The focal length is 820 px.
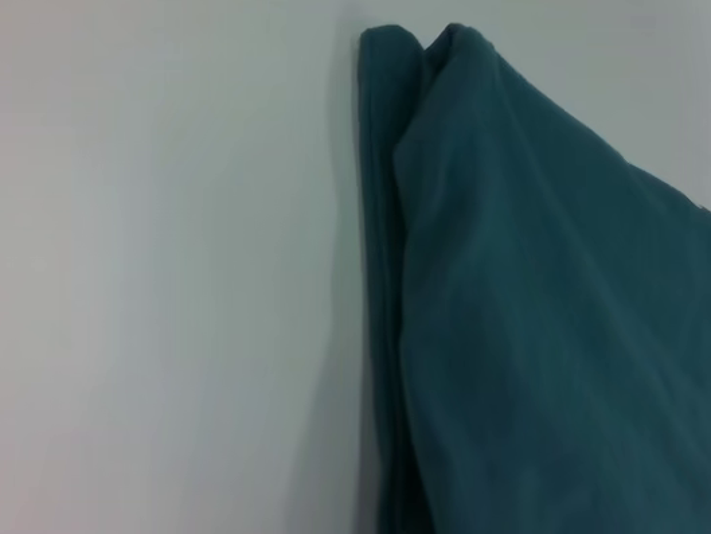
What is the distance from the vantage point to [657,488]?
0.286m

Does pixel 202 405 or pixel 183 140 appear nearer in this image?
pixel 202 405

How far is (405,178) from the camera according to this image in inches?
10.87

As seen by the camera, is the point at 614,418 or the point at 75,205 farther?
the point at 614,418

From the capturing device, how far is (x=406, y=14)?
0.348 metres

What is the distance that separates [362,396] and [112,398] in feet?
0.252

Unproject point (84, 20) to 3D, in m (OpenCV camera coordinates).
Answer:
(-0.078, -0.071, 0.232)

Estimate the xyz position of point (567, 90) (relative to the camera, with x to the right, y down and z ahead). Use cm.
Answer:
(10.4, -8.7, 41.0)

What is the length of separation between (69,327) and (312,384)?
6.9 cm

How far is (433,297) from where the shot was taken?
0.257 metres

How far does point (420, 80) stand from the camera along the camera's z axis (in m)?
0.314

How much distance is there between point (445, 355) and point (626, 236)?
0.154 metres

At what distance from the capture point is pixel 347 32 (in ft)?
1.031

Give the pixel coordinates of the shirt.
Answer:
[571, 332]

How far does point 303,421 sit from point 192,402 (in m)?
0.033

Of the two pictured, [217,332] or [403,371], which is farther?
[403,371]

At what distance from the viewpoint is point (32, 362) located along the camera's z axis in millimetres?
181

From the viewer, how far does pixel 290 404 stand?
0.220m
